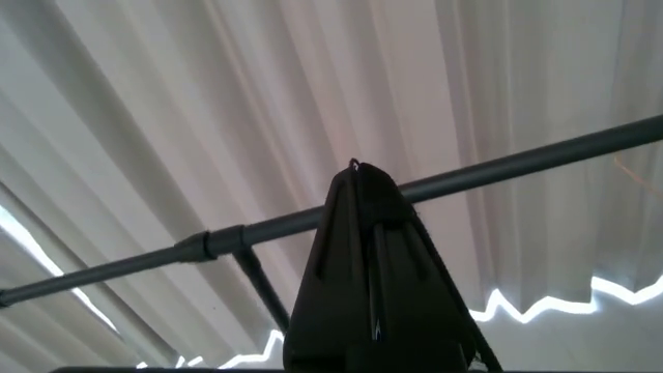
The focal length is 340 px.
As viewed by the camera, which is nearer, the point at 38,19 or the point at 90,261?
the point at 38,19

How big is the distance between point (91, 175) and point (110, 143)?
12.7 cm

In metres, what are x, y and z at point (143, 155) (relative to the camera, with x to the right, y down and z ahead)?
(-0.520, -0.095, 0.957)

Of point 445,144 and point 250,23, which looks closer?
point 250,23

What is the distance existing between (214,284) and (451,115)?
988 mm

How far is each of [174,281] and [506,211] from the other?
3.807 feet

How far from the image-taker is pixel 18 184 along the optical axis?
1011 millimetres

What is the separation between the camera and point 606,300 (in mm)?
1211

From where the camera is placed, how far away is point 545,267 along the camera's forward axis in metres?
1.19

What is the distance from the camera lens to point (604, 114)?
0.84 m

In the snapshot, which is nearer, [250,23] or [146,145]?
[250,23]

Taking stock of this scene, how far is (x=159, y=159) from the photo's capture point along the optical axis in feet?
3.15

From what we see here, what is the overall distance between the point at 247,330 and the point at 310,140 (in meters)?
0.92

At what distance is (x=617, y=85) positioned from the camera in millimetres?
817

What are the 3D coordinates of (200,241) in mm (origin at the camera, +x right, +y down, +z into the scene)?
(-146, 62, 392)

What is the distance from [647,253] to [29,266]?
2161mm

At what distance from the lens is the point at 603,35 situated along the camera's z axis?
73.9cm

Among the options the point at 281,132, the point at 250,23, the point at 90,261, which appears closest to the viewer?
the point at 250,23

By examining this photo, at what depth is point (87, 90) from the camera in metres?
0.84

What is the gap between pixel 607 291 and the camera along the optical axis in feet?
4.03

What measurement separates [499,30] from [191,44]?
709 mm

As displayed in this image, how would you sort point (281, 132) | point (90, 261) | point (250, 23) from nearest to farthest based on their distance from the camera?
point (250, 23)
point (281, 132)
point (90, 261)

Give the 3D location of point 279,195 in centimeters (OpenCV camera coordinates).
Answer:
(-14.2, 1.9, 102.7)
